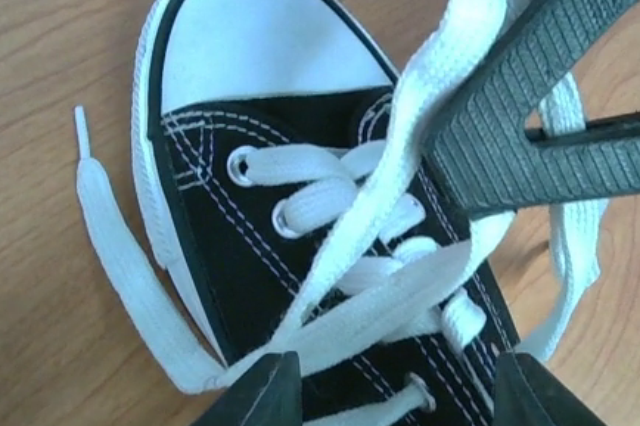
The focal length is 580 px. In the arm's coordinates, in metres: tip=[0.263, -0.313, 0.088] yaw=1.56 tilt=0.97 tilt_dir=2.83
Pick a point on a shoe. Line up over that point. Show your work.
Shoe: at (304, 232)
Spot straight below the gripper: (334, 409)
Offset right in the image ≈ -0.010 m
Offset up in the image ≈ 0.039 m
Image right, in the arm's axes = (cos(yaw), sin(yaw)) = (cos(1.56), sin(1.56)) = (0.011, 1.000)
Image up, in the arm's axes = (-sin(yaw), cos(yaw)) = (-1.000, 0.011)
Move = offset right * image right + offset up * image up = -0.010 * (0.011, 1.000) + 0.039 * (-1.000, 0.011) = (-0.039, -0.010) m
Goal = tip + move = (0.263, -0.313) + (-0.039, -0.010) = (0.224, -0.323) m
Length of the move = sqrt((-0.039)^2 + (-0.010)^2) = 0.040 m
Lined up already (within 0.02 m)? 0.040 >= 0.02, so no
